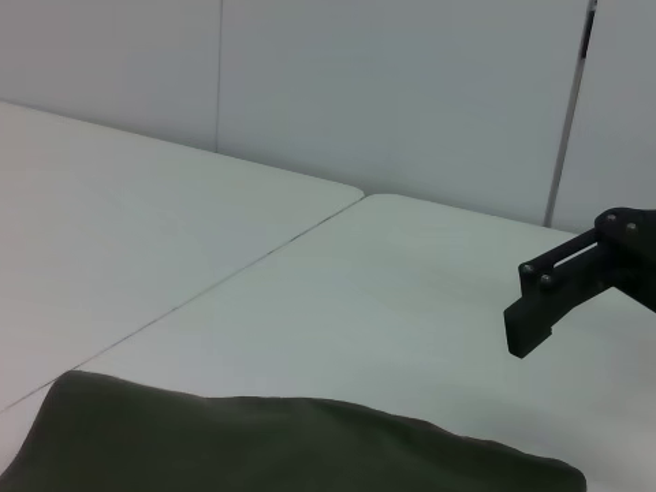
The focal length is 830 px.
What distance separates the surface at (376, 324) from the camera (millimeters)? 564 mm
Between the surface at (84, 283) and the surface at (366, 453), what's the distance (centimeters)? 26.2 cm
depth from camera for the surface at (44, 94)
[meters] 1.005 m
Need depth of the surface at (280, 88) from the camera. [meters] 0.884 m
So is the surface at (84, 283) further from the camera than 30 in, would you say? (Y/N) N
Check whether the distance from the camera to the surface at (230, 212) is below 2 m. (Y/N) Y
